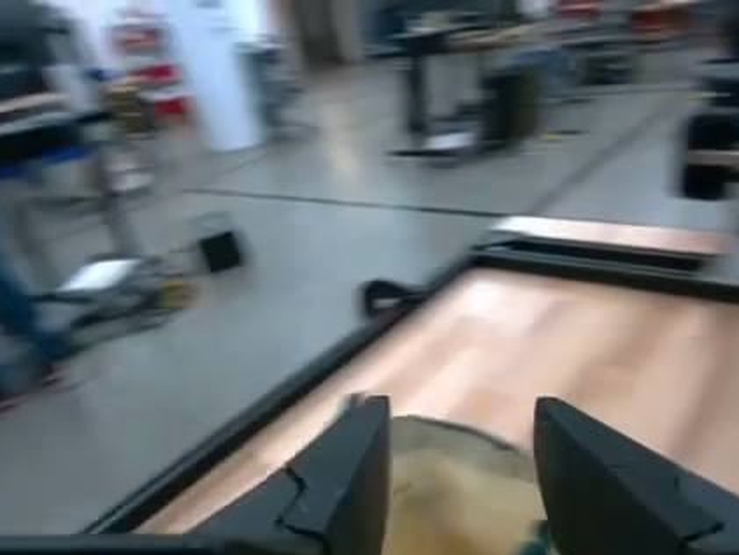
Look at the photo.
[request] What's the along-axis gap between the gripper tips and the bag seen at <452, 476>?
A: 0.041 meters B: 0.072 meters C: 0.023 meters D: 0.126 meters
[reply] D: 0.126 meters
